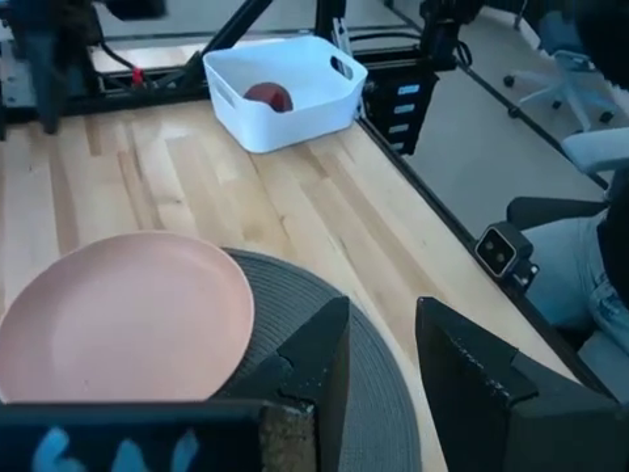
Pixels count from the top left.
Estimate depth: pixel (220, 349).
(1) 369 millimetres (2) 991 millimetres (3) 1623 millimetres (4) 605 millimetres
1
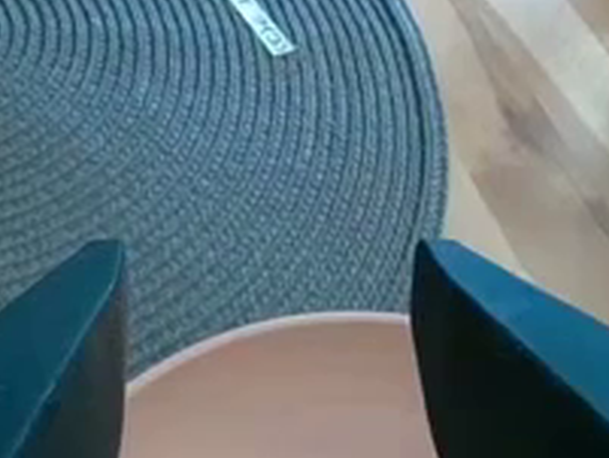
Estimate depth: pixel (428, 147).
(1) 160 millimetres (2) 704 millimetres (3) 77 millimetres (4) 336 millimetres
4
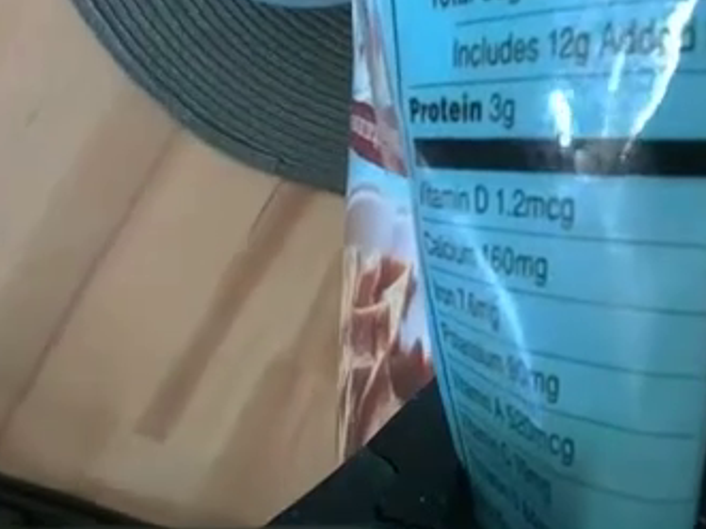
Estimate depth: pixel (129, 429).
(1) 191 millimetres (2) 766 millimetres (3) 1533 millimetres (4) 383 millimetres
4
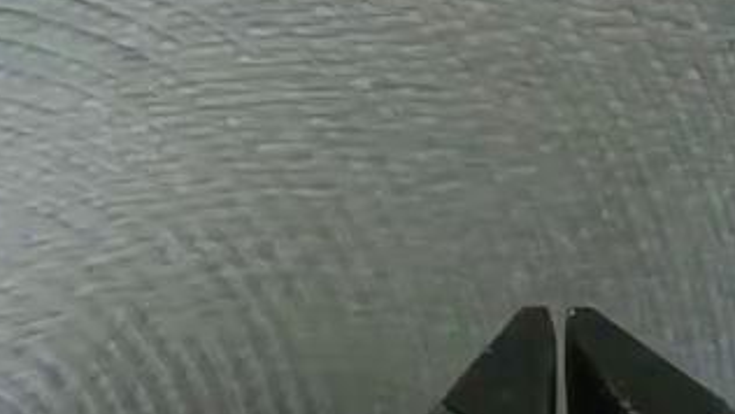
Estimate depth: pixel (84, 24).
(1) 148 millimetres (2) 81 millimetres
1
